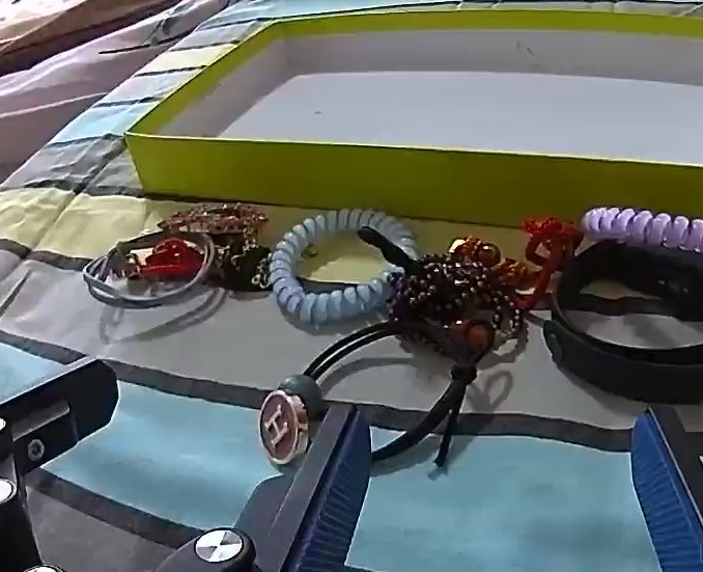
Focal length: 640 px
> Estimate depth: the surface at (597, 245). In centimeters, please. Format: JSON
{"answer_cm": 18.8}
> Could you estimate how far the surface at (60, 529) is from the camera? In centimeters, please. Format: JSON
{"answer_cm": 17.2}
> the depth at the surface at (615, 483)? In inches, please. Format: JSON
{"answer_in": 5.6}
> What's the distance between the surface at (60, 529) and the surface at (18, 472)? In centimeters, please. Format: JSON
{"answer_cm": 7.0}
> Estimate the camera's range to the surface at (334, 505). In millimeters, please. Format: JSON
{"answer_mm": 97}
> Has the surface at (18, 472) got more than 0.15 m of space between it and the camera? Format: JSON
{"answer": false}
